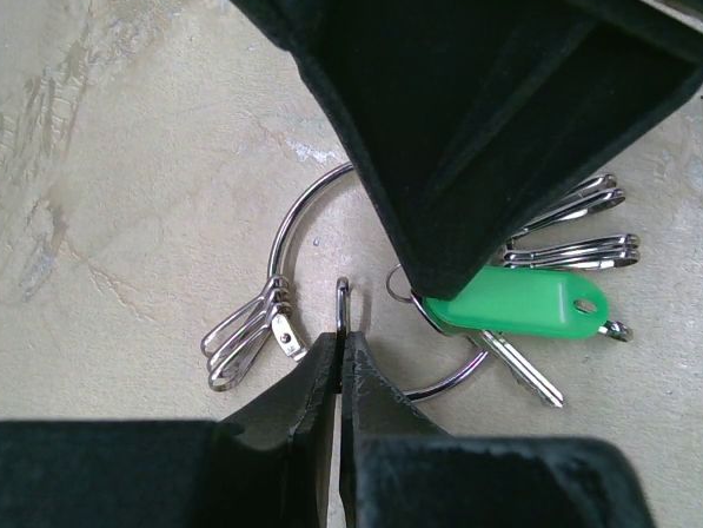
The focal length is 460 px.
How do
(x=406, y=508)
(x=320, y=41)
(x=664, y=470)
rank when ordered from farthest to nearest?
(x=664, y=470) → (x=320, y=41) → (x=406, y=508)

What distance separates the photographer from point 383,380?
0.349 ft

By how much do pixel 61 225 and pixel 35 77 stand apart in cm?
8.6

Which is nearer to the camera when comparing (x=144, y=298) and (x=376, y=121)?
(x=376, y=121)

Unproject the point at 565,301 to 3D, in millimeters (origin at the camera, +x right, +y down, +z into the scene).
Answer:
(58, 10, 121)

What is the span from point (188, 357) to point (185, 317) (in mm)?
15

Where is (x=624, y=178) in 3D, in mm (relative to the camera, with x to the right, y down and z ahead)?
(85, -26, 138)

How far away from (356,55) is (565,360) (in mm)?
106

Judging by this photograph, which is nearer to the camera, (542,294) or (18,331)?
(542,294)

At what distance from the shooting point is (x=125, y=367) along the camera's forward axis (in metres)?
0.180

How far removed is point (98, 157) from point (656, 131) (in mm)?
220

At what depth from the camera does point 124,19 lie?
0.223 meters

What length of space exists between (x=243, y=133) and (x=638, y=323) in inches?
6.13

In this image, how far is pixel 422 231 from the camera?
0.341 ft

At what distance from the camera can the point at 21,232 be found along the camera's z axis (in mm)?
213

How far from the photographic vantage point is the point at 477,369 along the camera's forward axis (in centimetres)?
14.0

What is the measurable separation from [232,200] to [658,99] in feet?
0.475

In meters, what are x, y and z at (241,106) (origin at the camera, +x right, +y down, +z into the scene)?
(-0.045, -0.064, 0.189)

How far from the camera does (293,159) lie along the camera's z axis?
0.578ft

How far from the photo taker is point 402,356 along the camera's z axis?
14.8 centimetres

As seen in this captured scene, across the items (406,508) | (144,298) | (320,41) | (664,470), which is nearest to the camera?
(406,508)

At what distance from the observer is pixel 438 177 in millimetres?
93
